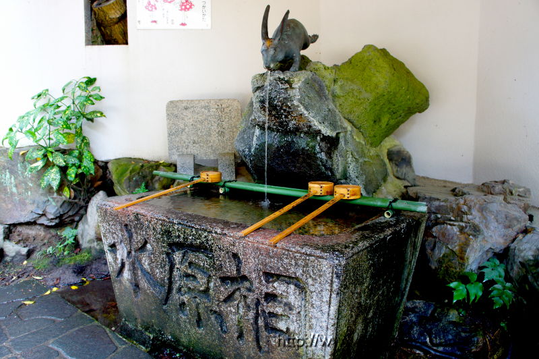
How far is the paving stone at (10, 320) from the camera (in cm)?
342.2
